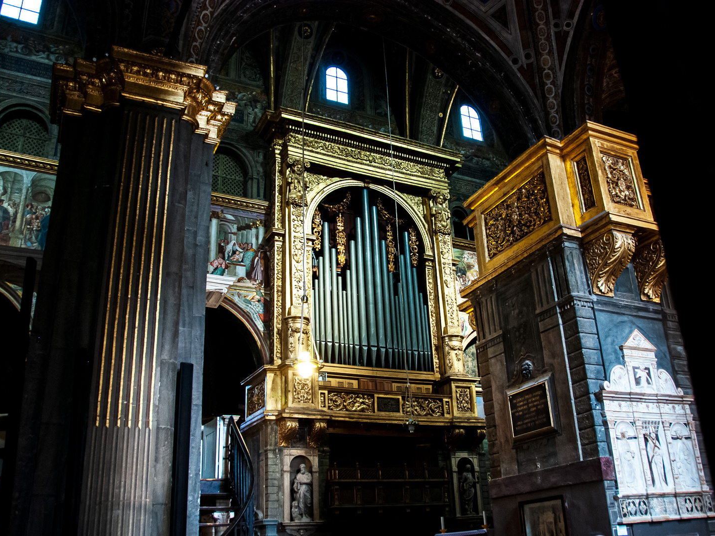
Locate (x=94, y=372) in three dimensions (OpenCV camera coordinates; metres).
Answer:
(-2.37, 0.95, 5.64)

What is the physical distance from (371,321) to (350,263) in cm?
142

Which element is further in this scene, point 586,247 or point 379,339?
point 379,339

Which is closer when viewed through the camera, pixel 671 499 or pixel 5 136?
pixel 671 499

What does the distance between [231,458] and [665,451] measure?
718 cm

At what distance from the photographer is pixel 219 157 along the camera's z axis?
14.2 meters

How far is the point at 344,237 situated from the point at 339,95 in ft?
13.9

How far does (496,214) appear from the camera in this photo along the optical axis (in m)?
9.12

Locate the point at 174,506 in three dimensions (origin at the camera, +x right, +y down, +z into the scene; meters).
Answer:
(-1.59, 2.08, 5.42)

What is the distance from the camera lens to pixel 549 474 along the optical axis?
7.09 metres

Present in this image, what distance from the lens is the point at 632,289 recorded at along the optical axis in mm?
7801

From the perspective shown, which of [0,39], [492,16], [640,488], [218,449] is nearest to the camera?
[640,488]

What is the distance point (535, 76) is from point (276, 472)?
8250mm

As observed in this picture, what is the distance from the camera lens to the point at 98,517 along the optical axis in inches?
202

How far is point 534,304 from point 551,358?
2.55 feet

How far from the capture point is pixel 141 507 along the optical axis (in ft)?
17.3

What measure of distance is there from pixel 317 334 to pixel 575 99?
6.57 meters

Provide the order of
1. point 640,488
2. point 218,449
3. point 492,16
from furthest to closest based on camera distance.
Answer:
point 218,449 → point 492,16 → point 640,488

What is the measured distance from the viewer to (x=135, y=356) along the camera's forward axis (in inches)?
229

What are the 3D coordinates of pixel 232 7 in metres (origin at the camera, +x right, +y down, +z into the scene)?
(-1.73, -3.59, 8.59)

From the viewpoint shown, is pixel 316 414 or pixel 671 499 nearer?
pixel 671 499

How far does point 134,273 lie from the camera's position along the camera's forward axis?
20.1 ft

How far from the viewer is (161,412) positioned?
578 centimetres
